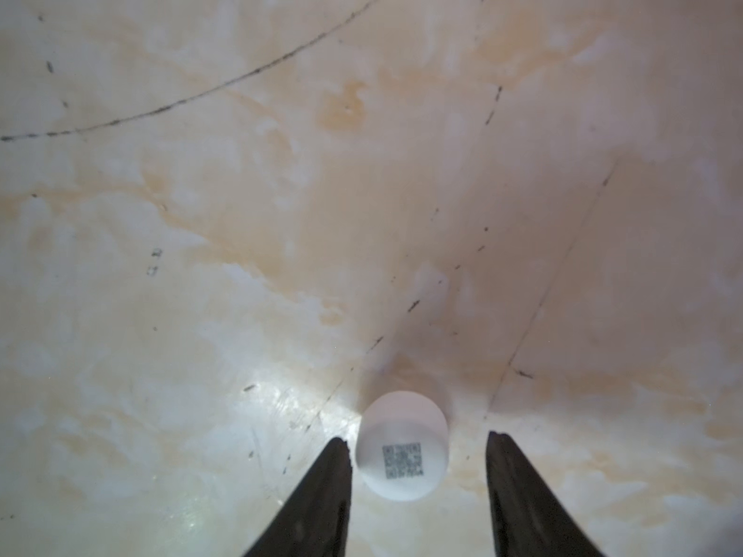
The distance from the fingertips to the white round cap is 0.6 cm.
